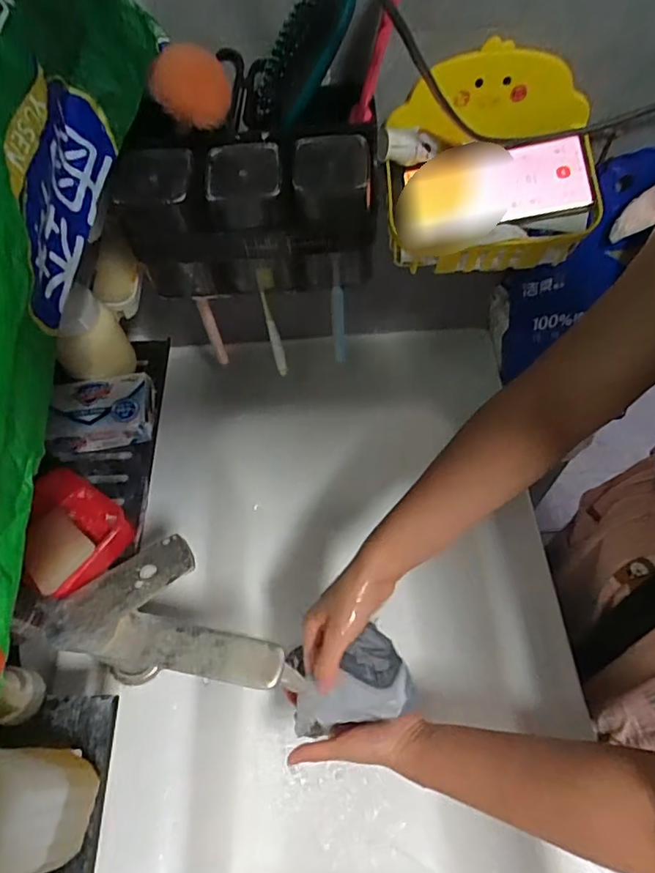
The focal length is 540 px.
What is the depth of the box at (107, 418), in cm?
50.0
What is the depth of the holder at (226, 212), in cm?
47.5
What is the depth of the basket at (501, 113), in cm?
49.7
